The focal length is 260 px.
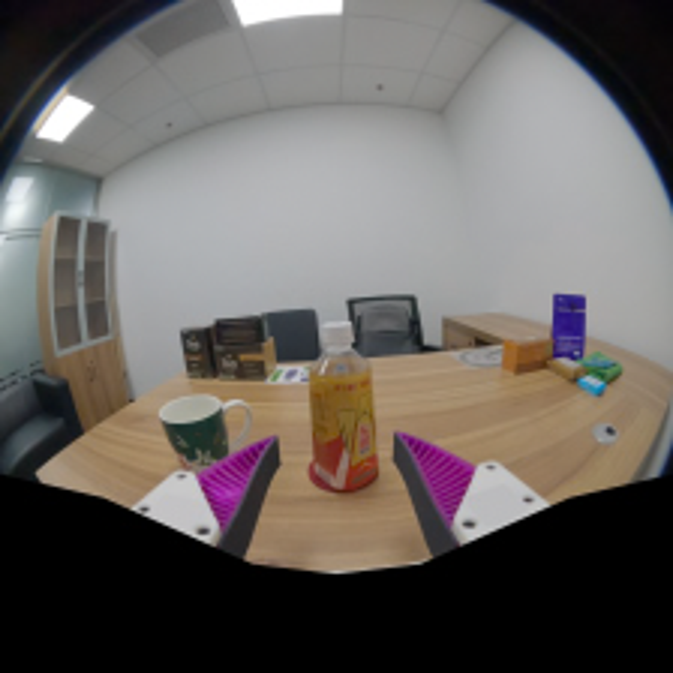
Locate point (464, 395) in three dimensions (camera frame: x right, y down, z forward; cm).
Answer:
(25.5, 12.2, 47.9)

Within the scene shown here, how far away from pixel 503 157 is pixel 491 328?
107.0 centimetres

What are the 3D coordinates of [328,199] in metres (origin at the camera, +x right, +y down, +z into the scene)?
(-0.065, -0.958, 1.688)

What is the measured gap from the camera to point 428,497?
0.267ft

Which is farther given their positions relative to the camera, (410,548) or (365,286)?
(365,286)

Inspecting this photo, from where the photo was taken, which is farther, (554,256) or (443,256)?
(443,256)

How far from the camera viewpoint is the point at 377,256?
69.63 inches

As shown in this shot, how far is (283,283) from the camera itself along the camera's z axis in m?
1.80

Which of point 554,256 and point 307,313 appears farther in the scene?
point 307,313

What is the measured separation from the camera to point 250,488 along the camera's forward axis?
9.0 cm

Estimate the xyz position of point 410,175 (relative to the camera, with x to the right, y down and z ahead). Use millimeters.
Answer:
(540, -1195, 1654)

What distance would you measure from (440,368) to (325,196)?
1.52m

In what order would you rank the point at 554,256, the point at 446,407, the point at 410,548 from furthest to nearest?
the point at 554,256 → the point at 446,407 → the point at 410,548

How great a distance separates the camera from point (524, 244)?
1112 millimetres

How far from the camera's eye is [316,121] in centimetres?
155.3

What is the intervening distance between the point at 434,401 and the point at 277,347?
50.20 inches

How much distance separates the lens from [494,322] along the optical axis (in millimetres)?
1171

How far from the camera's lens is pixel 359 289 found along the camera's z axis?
5.941 ft

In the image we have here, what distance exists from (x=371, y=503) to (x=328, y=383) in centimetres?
14.0

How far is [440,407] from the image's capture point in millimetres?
447

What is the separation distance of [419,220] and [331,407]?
182.6 centimetres

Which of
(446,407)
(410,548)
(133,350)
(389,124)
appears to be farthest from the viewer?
(133,350)

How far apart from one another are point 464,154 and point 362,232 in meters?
1.08
